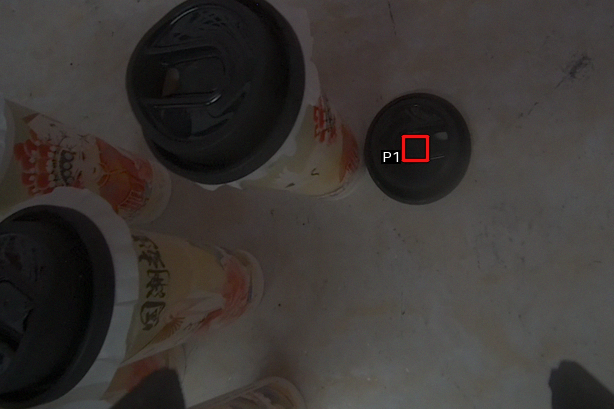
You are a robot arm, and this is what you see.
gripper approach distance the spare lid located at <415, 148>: 9 in
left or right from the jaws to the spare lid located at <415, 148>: Right
